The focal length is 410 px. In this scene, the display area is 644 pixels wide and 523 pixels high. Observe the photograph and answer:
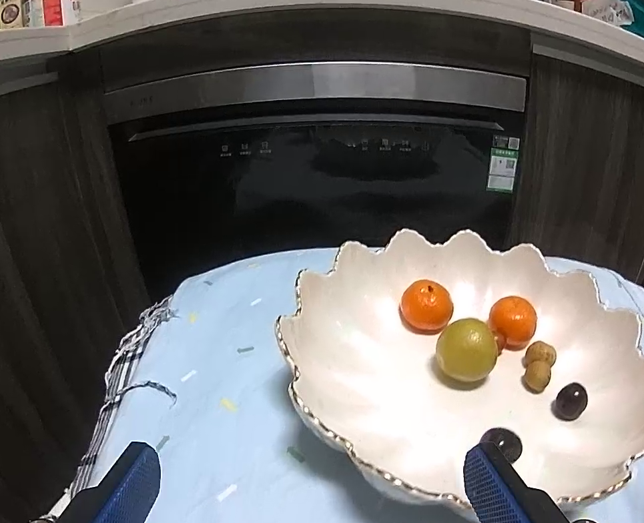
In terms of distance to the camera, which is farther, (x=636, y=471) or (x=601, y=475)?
(x=636, y=471)

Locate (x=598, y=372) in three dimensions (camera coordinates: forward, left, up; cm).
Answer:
(26.7, -22.6, -7.9)

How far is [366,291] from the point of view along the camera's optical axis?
34.9cm

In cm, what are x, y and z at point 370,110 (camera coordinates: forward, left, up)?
(51.8, -6.4, 20.4)

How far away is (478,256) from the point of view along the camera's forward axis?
37.3 cm

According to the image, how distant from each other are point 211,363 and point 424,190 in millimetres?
392

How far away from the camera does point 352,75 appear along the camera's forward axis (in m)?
0.489

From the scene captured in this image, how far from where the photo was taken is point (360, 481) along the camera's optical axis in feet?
0.738

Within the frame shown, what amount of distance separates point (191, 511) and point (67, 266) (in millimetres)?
411

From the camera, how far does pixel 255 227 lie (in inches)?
23.66

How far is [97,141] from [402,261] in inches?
18.19

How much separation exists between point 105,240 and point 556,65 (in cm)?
71.6

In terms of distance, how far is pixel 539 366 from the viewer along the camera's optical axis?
0.275m

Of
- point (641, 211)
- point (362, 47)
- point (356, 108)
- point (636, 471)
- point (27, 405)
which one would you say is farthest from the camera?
point (641, 211)

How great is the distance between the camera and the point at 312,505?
210 mm

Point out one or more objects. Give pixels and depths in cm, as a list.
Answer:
- cloth (210, 414): 27.2 cm

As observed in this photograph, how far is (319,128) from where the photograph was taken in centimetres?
52.7
